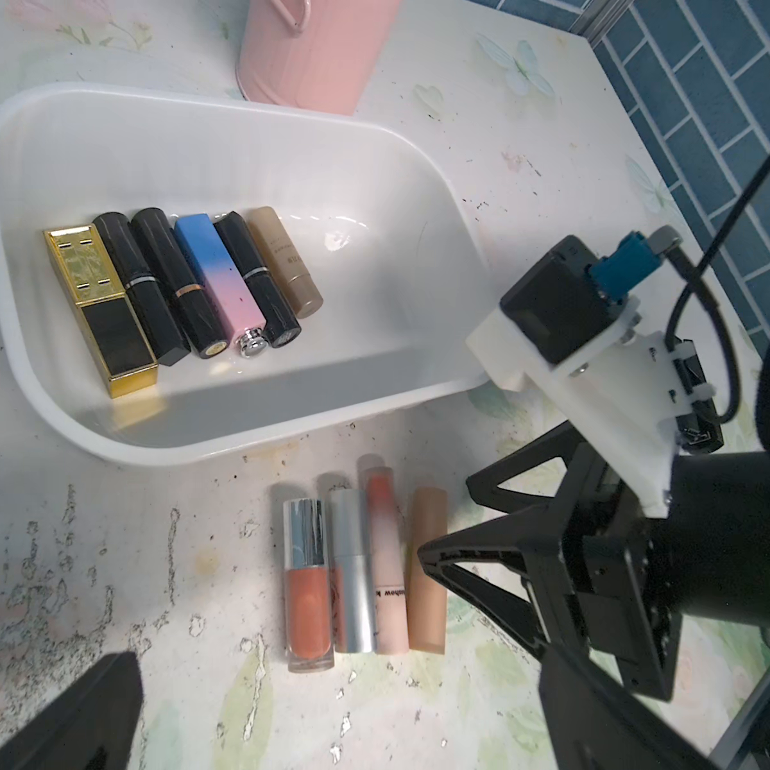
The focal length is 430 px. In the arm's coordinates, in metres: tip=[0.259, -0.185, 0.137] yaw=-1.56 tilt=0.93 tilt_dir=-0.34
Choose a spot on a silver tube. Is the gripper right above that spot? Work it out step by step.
Silver tube: at (351, 573)
Where the gripper would land: (222, 625)
Error right in the image ≈ 0.059 m
Error up in the image ≈ 0.022 m
Image right, in the arm's axes = (cos(yaw), sin(yaw)) = (cos(-1.56), sin(-1.56)) = (0.011, -1.000)
Image up, in the arm's axes = (-sin(yaw), cos(yaw)) = (1.000, 0.011)
Move = error right × image right + error up × image up = 0.059 × (0.011, -1.000) + 0.022 × (1.000, 0.011) = (0.023, -0.059) m
New position = tip + move = (0.259, -0.185) + (0.023, -0.059) = (0.282, -0.244) m
Length of the move = √(0.023² + (-0.059)²) = 0.063 m
Lined up (within 0.02 m)? 0.063 ≥ 0.02, so no
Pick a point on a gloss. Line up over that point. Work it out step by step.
Gloss: at (308, 591)
Where the gripper would land: (222, 625)
Error right in the image ≈ 0.037 m
Error up in the image ≈ 0.015 m
Image right, in the arm's axes = (cos(yaw), sin(yaw)) = (cos(-1.56), sin(-1.56)) = (0.011, -1.000)
Image up, in the arm's axes = (-sin(yaw), cos(yaw)) = (1.000, 0.011)
Move = error right × image right + error up × image up = 0.037 × (0.011, -1.000) + 0.015 × (1.000, 0.011) = (0.015, -0.037) m
New position = tip + move = (0.259, -0.185) + (0.015, -0.037) = (0.274, -0.222) m
Length of the move = √(0.015² + (-0.037)²) = 0.040 m
Lined up to begin with (within 0.02 m)? 0.040 ≥ 0.02, so no
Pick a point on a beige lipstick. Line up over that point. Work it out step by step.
Beige lipstick: at (428, 616)
Where the gripper would land: (222, 625)
Error right in the image ≈ 0.107 m
Error up in the image ≈ 0.003 m
Image right, in the arm's axes = (cos(yaw), sin(yaw)) = (cos(-1.56), sin(-1.56)) = (0.011, -1.000)
Image up, in the arm's axes = (-sin(yaw), cos(yaw)) = (1.000, 0.011)
Move = error right × image right + error up × image up = 0.107 × (0.011, -1.000) + 0.003 × (1.000, 0.011) = (0.004, -0.107) m
New position = tip + move = (0.259, -0.185) + (0.004, -0.107) = (0.263, -0.292) m
Length of the move = √(0.004² + (-0.107)²) = 0.107 m
Lined up to begin with (within 0.02 m)? 0.107 ≥ 0.02, so no
